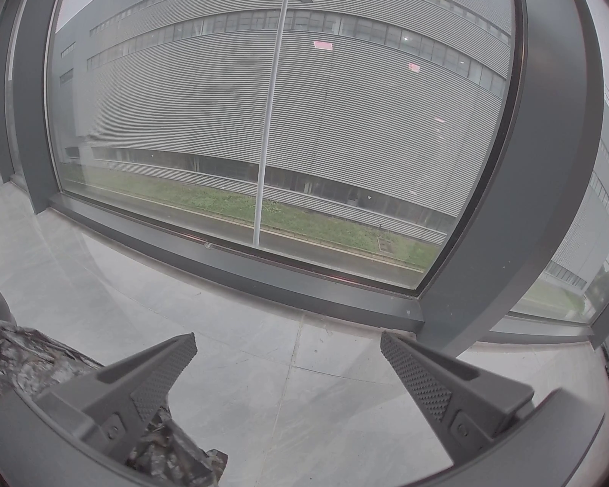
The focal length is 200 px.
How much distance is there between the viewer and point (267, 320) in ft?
1.18

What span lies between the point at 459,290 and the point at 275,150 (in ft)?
1.37

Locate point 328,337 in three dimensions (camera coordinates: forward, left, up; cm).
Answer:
(35.8, -4.7, -17.9)

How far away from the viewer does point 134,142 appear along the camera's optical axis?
1.134ft

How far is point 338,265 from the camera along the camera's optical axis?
434mm

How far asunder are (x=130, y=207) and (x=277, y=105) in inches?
20.25

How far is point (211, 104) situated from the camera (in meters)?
0.29

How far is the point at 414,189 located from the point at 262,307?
1.187ft

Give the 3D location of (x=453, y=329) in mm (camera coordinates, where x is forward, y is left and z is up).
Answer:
(290, -265, -151)

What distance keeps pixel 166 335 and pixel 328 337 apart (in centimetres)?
29.7

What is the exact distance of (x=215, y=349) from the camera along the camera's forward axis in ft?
0.94

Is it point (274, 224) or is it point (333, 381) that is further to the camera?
point (274, 224)

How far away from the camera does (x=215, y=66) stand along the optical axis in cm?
25.5

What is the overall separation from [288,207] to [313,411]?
35.8 cm

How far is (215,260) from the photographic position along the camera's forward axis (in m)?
0.39

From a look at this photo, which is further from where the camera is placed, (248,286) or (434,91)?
(248,286)

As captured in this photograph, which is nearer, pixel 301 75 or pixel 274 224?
pixel 301 75

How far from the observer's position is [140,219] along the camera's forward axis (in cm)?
43.4

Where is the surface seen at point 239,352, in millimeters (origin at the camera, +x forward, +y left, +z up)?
(295, 106, -184)

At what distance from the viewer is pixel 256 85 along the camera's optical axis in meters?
0.27

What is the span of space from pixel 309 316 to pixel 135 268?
414 millimetres
